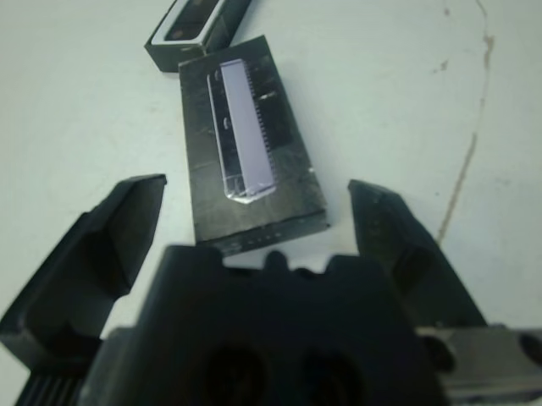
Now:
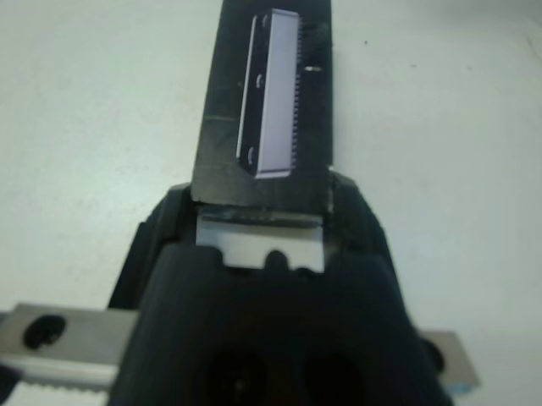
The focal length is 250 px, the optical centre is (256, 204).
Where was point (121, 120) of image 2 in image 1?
[143, 27]
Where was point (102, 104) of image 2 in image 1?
[138, 21]
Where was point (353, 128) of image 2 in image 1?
[265, 19]
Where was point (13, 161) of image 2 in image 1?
[93, 47]
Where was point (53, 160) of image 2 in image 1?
[108, 45]
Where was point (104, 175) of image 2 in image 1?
[125, 49]
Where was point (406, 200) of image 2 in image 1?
[280, 53]
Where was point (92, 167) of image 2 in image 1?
[122, 46]
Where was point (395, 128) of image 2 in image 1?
[294, 16]
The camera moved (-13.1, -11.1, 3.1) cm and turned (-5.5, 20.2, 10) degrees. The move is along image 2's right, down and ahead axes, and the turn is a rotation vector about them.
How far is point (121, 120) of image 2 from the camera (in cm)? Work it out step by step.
Match in image 1: (143, 27)
Lens distortion: small
Without the rotation = (143, 27) rotated by (5.5, -20.2, -10) degrees = (-59, -38)
Parallax in x = -59 - 121 = -180 px
Pixels from centre = -59 - 256 = -315 px
Depth = (focal length · move right - pixels from centre · move ahead) / parallax = (250 · (-13.1) - (-315) · 3.1) / (-180) = (-3275 - (-976.5)) / (-180) = -2298.5 / (-180) = 12.8 cm
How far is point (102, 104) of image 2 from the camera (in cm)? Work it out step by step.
Match in image 1: (138, 21)
Lens distortion: small
Without the rotation = (138, 21) rotated by (5.5, -20.2, -10) degrees = (-72, -49)
Parallax in x = -72 - 102 = -174 px
Pixels from centre = -72 - 256 = -328 px
Depth = (focal length · move right - pixels from centre · move ahead) / parallax = (250 · (-13.1) - (-328) · 3.1) / (-174) = (-3275 - (-1016.8)) / (-174) = -2258.2 / (-174) = 13.0 cm
